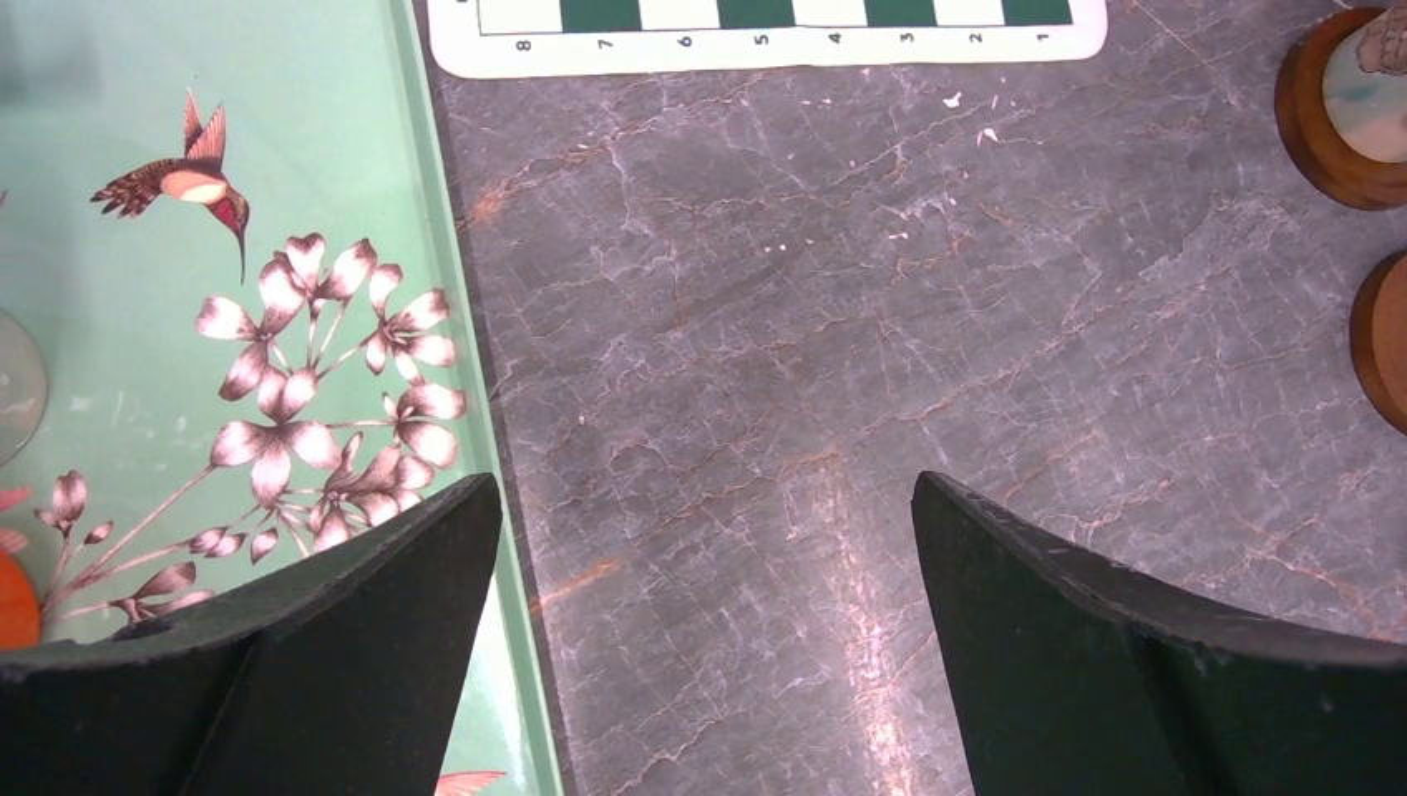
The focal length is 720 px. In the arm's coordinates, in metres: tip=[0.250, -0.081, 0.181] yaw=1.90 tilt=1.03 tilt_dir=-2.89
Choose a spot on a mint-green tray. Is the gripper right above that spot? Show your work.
Mint-green tray: pixel (332, 133)
Going straight down, the gripper lands at: (660, 496)
Offset right in the image: about -0.142 m
Offset up in the image: about 0.155 m
Image right, in the arm's axes = (cos(yaw), sin(yaw)) = (cos(1.90), sin(1.90)) = (-0.323, 0.946)
Image up, in the arm's axes = (-sin(yaw), cos(yaw)) = (-0.946, -0.323)
Move = offset right * image right + offset up * image up = -0.142 * (-0.323, 0.946) + 0.155 * (-0.946, -0.323) = (-0.101, -0.184) m
Goal = tip + move = (0.250, -0.081) + (-0.101, -0.184) = (0.149, -0.265) m
Length of the move = sqrt((-0.101)^2 + (-0.184)^2) = 0.210 m
Lined up (within 0.02 m)? 0.210 >= 0.02, so no
